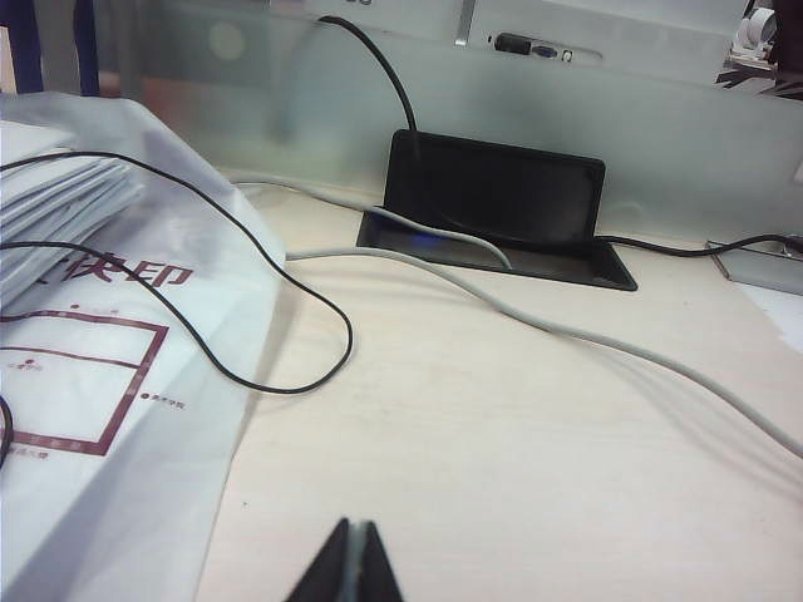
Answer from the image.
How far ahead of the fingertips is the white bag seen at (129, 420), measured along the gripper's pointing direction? 14.4 cm.
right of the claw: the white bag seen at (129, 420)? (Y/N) N.
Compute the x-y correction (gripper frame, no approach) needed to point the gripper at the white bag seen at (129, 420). 12.6 cm left, 10.1 cm down.
